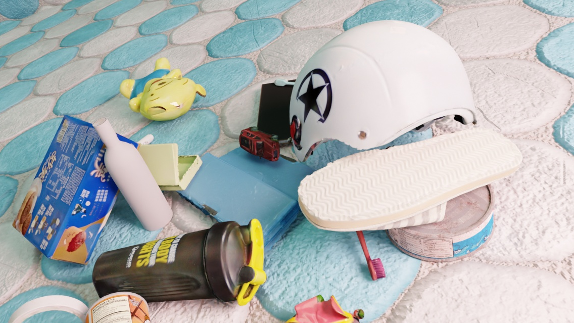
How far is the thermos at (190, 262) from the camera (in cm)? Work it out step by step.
Opposite edges: (92, 274), (263, 261)
Real size across the line of sight ~ 21.7 cm
Size in the image = sqrt((263 - 92)**2 + (274 - 261)**2) = 171 px
Focal length ~ 460 px
Depth = focal length * real size / size in the image = 460 * 21.7 / 171 = 58.4 cm
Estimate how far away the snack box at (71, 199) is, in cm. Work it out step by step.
Opposite edges: (95, 129), (39, 250)
Real size across the line of sight ~ 21.4 cm
Size in the image = sqrt((95 - 39)**2 + (250 - 129)**2) = 133 px
Depth = focal length * real size / size in the image = 460 * 21.4 / 133 = 74.0 cm
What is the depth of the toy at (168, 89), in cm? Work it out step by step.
Opposite edges: (133, 111), (188, 78)
Real size across the line of sight ~ 14.2 cm
Size in the image = sqrt((188 - 133)**2 + (111 - 78)**2) = 64 px
Depth = focal length * real size / size in the image = 460 * 14.2 / 64 = 102.1 cm
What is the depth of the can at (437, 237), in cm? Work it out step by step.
Opposite edges: (390, 240), (492, 191)
Real size across the line of sight ~ 13.9 cm
Size in the image = sqrt((492 - 390)**2 + (240 - 191)**2) = 113 px
Depth = focal length * real size / size in the image = 460 * 13.9 / 113 = 56.6 cm
